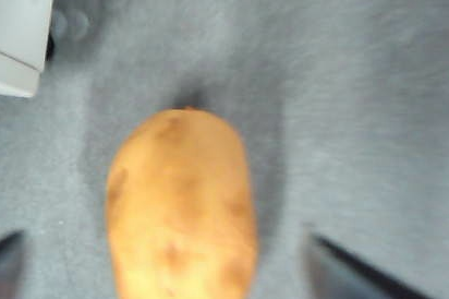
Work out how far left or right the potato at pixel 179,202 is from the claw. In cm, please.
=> right 0.3 cm
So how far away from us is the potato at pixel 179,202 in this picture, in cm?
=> 18.7 cm
